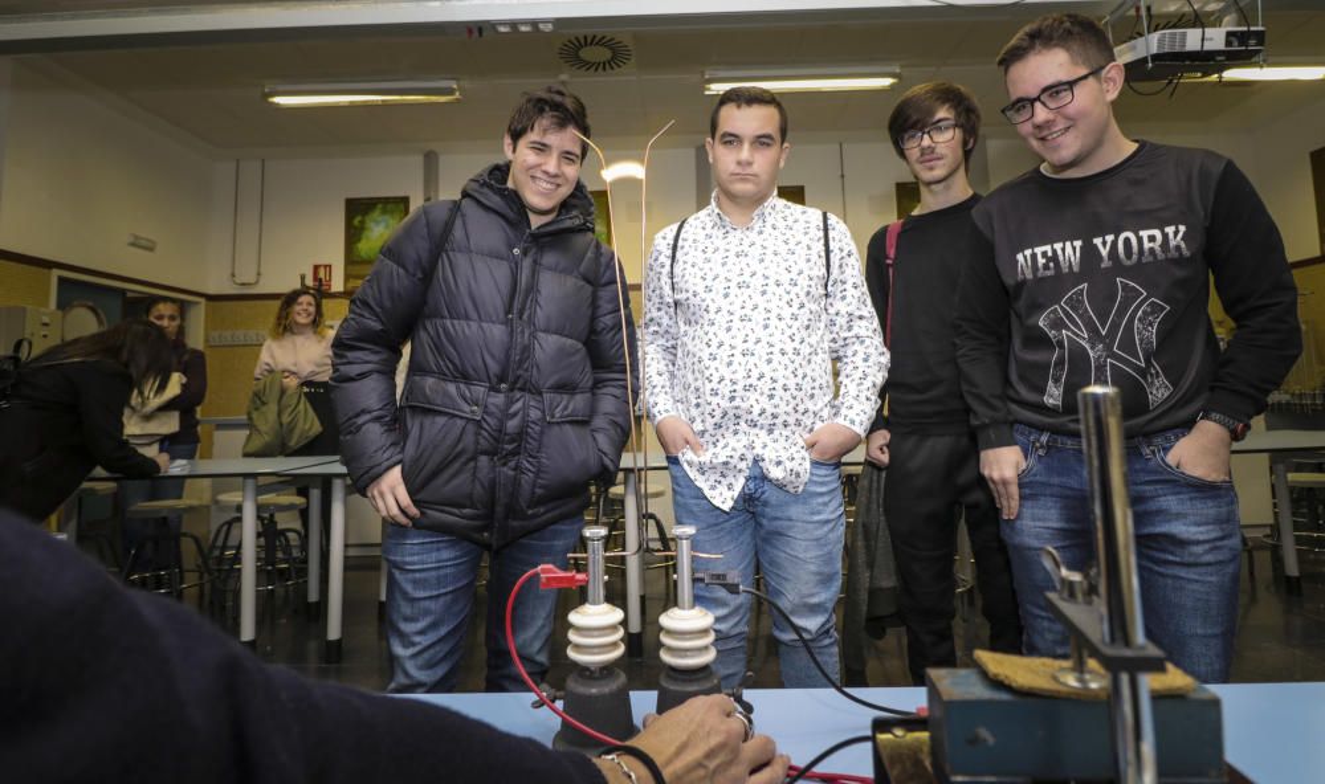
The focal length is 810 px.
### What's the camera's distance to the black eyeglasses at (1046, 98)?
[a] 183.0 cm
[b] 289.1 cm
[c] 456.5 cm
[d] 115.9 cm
d

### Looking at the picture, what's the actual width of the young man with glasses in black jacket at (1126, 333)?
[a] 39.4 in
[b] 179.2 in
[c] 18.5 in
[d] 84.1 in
c

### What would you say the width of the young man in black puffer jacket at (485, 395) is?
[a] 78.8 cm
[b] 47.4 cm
b

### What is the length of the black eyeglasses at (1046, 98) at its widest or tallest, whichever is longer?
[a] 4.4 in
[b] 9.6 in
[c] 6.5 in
c

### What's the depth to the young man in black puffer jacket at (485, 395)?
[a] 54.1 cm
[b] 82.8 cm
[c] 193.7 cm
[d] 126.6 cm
d

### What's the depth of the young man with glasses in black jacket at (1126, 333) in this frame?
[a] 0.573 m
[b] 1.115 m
b

